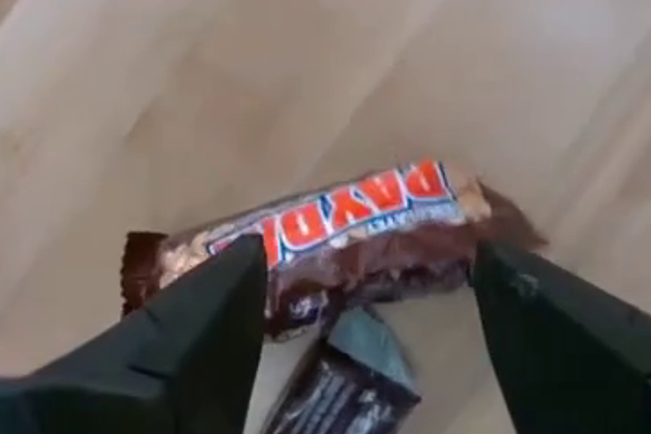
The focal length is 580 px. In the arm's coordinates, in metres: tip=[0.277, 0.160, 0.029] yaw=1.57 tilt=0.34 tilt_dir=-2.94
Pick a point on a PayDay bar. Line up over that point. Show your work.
PayDay bar: pixel (330, 241)
Where the gripper would land: (377, 250)
Gap right in the image ≈ -0.010 m
Gap up in the image ≈ 0.002 m
Image right, in the arm's axes = (cos(yaw), sin(yaw)) = (cos(1.57), sin(1.57)) = (0.001, 1.000)
Image up, in the arm's axes = (-sin(yaw), cos(yaw)) = (-1.000, 0.001)
Move = gap right × image right + gap up × image up = -0.010 × (0.001, 1.000) + 0.002 × (-1.000, 0.001) = (-0.002, -0.010) m
Target = tip + move = (0.277, 0.160) + (-0.002, -0.010) = (0.275, 0.150) m
Distance to move = √((-0.002)² + (-0.010)²) = 0.010 m
Lined up before the move (within 0.02 m)? 0.010 < 0.02, so yes
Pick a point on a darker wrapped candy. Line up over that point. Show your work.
Darker wrapped candy: pixel (330, 409)
Where the gripper would land: (377, 250)
Gap right in the image ≈ -0.011 m
Gap up in the image ≈ -0.044 m
Image right, in the arm's axes = (cos(yaw), sin(yaw)) = (cos(1.57), sin(1.57)) = (0.001, 1.000)
Image up, in the arm's axes = (-sin(yaw), cos(yaw)) = (-1.000, 0.001)
Move = gap right × image right + gap up × image up = -0.011 × (0.001, 1.000) + (-0.044) × (-1.000, 0.001) = (0.044, -0.011) m
Target = tip + move = (0.277, 0.160) + (0.044, -0.011) = (0.321, 0.149) m
Distance to move = √(0.044² + (-0.011)²) = 0.045 m
Lined up before the move (within 0.02 m)? 0.045 ≥ 0.02, so no
